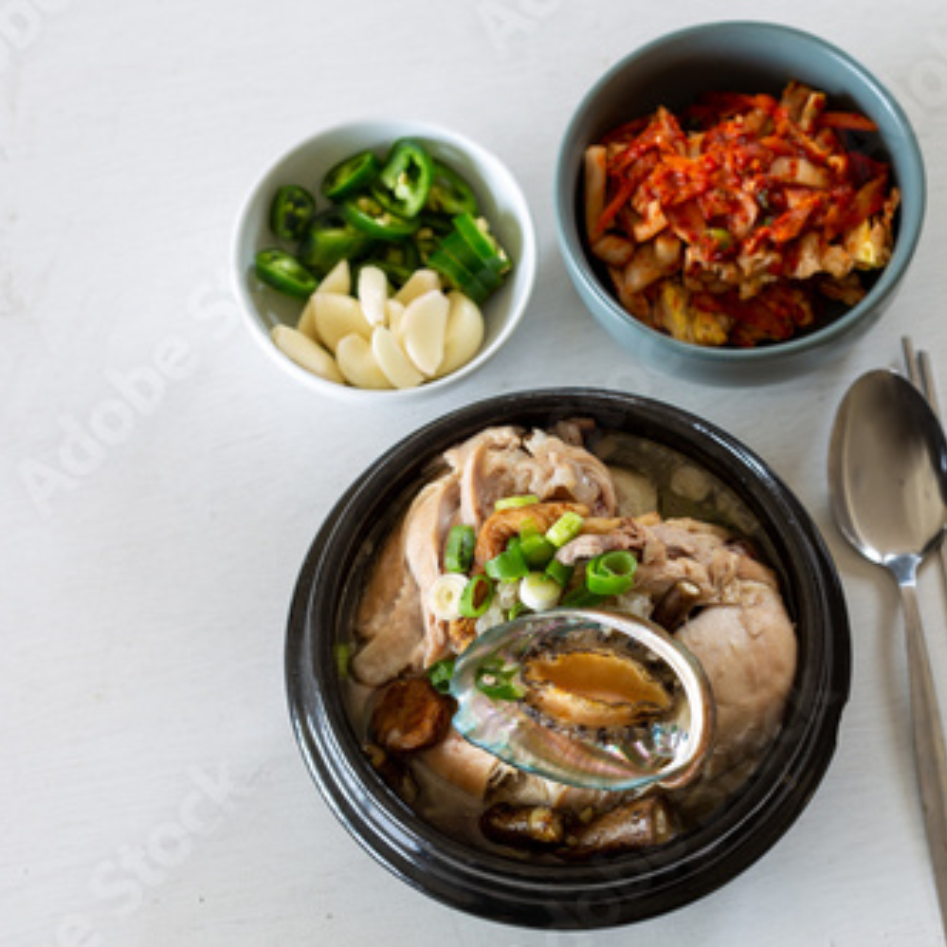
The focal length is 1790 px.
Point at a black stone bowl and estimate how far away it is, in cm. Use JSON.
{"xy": [584, 880], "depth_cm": 50.6}
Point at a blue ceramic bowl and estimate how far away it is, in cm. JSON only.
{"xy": [678, 89], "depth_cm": 60.6}
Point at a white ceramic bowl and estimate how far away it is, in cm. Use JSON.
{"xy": [311, 174], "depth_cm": 61.2}
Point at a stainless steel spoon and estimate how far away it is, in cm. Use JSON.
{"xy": [900, 541], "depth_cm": 59.0}
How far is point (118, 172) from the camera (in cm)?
64.5
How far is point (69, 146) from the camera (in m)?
0.65
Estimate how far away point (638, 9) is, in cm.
66.5
